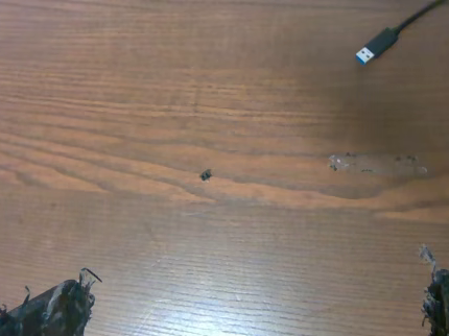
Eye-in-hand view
How far is it from the fingertips to the blue-tipped USB plug located at x=374, y=49? 11.0 inches
